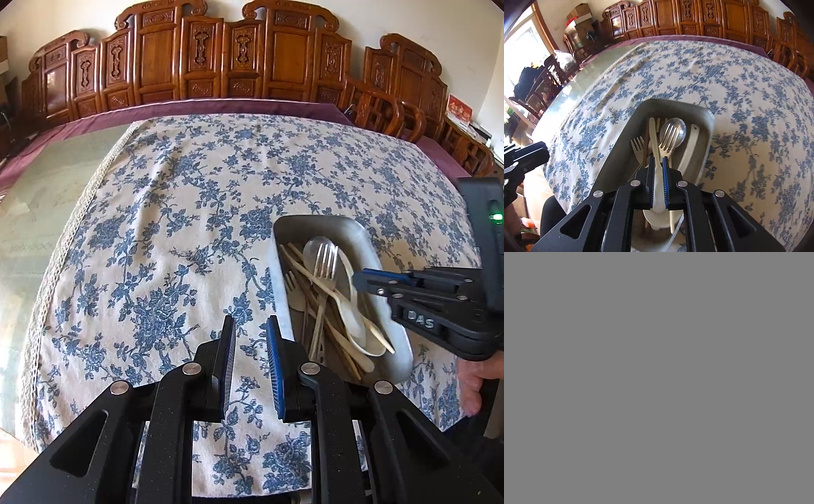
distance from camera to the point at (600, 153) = 22.6cm
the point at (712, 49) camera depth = 37.4cm
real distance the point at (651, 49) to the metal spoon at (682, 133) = 49.3cm
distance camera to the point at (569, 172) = 21.7cm
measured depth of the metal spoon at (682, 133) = 17.4cm
